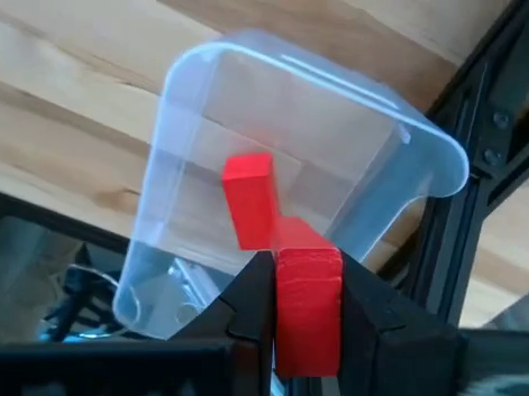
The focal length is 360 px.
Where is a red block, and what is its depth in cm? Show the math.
Location: (248, 175)
Edge pixels: (228, 205), (276, 198)
Apparent span = √((276 - 228)² + (205 - 198)²) = 49 px
Physical span ≈ 3.1 cm
Distance from the camera = focal length · physical span / apparent span = 360 · 3.1 / 49 = 22.8 cm
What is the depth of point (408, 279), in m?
0.187
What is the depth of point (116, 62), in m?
0.221
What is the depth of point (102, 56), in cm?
21.9
